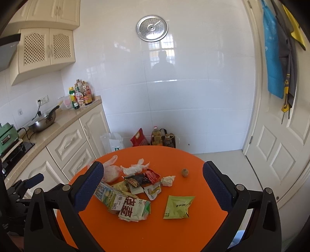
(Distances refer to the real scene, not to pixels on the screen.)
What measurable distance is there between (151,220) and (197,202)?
0.134 meters

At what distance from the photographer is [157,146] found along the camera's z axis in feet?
1.715

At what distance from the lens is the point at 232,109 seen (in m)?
1.051

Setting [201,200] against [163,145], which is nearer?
[201,200]

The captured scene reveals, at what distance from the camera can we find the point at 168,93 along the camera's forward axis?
3.579 feet

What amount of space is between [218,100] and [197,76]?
1.064ft

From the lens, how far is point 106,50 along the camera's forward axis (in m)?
0.937

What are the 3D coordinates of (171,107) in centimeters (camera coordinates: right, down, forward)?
(18.7, -19.9, 115.3)

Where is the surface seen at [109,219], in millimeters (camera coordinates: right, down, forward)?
(-120, 254, 244)

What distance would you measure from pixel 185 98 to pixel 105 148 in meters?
0.966

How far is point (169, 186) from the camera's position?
331 millimetres

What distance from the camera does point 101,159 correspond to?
478 mm

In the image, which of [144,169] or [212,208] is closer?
[212,208]

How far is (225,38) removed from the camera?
72.2 centimetres

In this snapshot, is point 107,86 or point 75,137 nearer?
point 75,137

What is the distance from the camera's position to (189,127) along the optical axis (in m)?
1.233

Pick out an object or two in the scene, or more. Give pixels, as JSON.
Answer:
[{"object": "orange worktop", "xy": [155, 233]}]

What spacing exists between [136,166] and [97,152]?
0.895m
